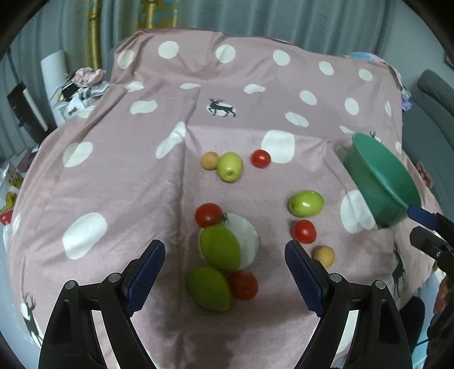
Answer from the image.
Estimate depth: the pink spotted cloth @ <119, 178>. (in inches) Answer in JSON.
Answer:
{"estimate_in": 8.6}
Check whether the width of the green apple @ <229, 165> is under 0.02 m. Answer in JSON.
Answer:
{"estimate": false}
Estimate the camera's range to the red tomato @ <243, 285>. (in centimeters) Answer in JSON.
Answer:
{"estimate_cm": 14.0}
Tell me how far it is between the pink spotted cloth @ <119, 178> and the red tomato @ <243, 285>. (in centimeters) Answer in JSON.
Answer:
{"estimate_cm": 21.4}
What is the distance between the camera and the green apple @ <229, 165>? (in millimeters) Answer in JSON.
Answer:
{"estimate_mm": 224}
